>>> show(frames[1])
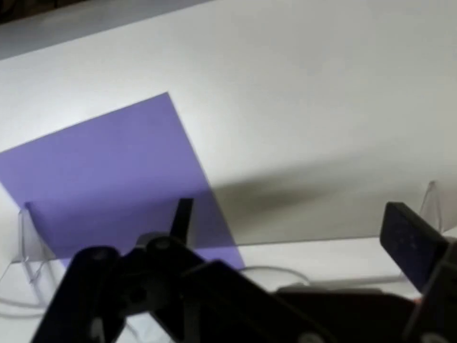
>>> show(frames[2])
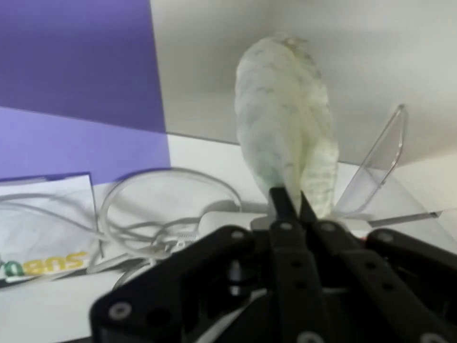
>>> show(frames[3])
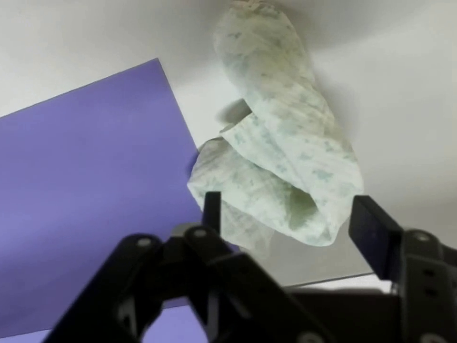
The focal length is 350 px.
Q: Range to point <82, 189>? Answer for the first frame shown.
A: 0.484 m
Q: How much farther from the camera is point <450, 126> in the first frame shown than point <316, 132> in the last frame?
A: 0.246 m
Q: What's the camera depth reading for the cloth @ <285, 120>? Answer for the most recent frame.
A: 0.272 m
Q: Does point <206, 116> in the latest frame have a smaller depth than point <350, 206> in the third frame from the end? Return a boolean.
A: true
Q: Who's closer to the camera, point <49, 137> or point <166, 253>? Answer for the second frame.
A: point <49, 137>
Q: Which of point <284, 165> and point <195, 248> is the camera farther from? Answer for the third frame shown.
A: point <284, 165>
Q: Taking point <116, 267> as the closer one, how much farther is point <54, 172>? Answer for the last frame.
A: 0.199 m
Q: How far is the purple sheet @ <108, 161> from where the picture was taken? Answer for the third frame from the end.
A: 0.472 m
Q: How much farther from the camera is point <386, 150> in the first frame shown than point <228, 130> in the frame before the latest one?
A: 0.088 m
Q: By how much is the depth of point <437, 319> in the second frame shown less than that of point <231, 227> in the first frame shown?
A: 0.468 m
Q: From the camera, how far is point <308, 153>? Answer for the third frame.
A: 0.273 m
